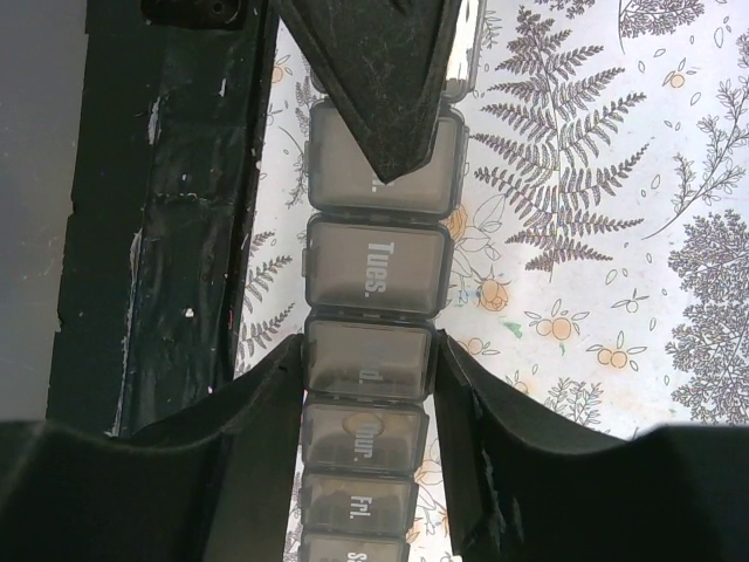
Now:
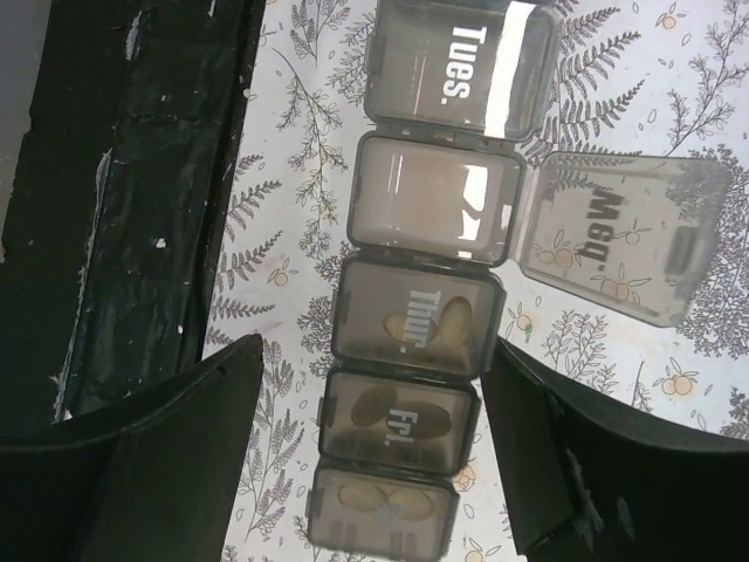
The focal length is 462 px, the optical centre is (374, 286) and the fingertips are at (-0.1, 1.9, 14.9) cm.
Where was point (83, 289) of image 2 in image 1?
[127, 356]
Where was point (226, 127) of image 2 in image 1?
[241, 201]
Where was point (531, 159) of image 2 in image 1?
[530, 230]
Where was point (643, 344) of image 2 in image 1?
[638, 411]
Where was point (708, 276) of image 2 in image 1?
[708, 345]
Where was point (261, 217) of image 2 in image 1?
[275, 290]
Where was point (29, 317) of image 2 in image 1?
[84, 379]
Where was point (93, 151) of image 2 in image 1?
[126, 231]
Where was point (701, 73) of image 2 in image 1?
[710, 134]
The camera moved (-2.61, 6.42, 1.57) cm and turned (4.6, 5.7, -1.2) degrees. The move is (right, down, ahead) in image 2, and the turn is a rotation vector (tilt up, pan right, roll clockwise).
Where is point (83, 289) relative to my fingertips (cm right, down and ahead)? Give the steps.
Same point in image 1: (127, 356)
Lens distortion: small
With the camera's turn undone = (127, 356) rotated by (-4.6, -5.7, 1.2) degrees = (58, 394)
Shift in y = 394 − 289 = 105 px
Pixels from centre = 394 − 286 = 108 px
Depth = (focal length × move down − pixels from centre × move ahead) / shift = (462 × 6.42 − 108 × 1.57) / 105 = (2966.04 − 169.56) / 105 = 2796.48 / 105 = 26.6 cm
Right of the camera ≈ -17.0 cm
Down from the camera ≈ 0.2 cm
From the fingertips = (right, down, depth) − fingertips = (-17.0, 0.2, 26.6) − (-0.1, 1.9, 14.9) = (-16.9, -1.7, 11.7) cm
If I closed now, would that point be between the fingertips? no
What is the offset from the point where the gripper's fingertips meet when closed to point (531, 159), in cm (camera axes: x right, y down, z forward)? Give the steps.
Same point in image 1: (530, 230)
Lens distortion: small
With the camera's turn undone = (530, 230) rotated by (-4.6, -5.7, 1.2) degrees = (480, 271)
Shift in y = 271 − 159 = 112 px
Pixels from centre = 271 − 286 = -15 px
Depth = (focal length × move down − pixels from centre × move ahead) / shift = (462 × 6.42 − (-15) × 1.57) / 112 = (2966.04 − (-23.55)) / 112 = 2989.59 / 112 = 26.7 cm
Right of the camera = (x − centre x) × depth / focal length = (531 − 374) × 26.7 / 462 = 9.1 cm
Down from the camera = (y − centre y) × depth / focal length = (159 − 286) × 26.7 / 462 = -7.3 cm
From the fingertips = (right, down, depth) − fingertips = (9.1, -7.3, 26.7) − (-0.1, 1.9, 14.9) = (9.2, -9.2, 11.8) cm
If I closed now, would that point be between the fingertips? no
